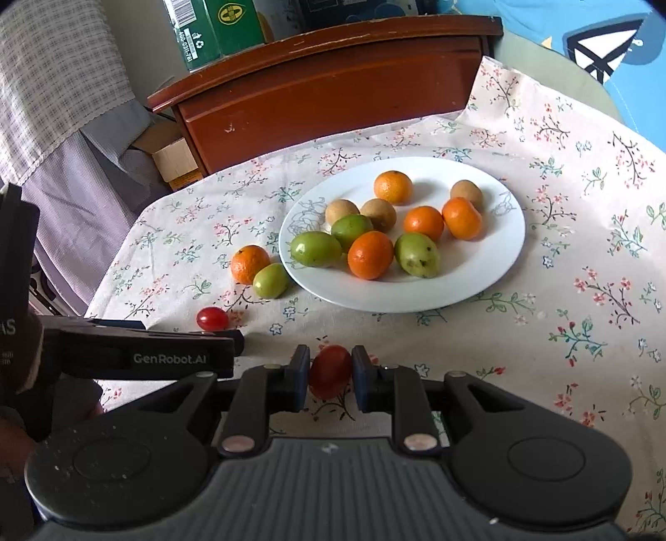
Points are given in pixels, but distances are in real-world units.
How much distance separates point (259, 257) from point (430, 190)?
169 millimetres

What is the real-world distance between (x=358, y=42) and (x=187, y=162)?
1.289 ft

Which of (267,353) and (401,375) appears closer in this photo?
(401,375)

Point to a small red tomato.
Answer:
[330,371]

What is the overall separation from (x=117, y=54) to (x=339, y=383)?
0.806 m

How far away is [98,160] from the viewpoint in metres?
0.436

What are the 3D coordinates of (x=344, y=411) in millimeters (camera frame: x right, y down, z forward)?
(8, 72, 159)

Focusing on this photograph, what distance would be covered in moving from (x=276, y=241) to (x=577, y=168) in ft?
1.040

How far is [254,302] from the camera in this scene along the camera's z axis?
0.237 m

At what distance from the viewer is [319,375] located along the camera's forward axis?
0.130 metres

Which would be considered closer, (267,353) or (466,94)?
(267,353)

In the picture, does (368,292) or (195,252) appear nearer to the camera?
(368,292)

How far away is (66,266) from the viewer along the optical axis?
488mm

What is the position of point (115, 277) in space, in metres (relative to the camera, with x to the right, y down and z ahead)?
(-0.270, -0.003, 0.325)

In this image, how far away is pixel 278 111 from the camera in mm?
371

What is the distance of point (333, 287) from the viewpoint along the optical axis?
209mm

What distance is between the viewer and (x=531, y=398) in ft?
0.430

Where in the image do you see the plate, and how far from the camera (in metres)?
[505,249], 0.192 metres

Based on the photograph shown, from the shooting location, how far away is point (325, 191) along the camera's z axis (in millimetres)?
302
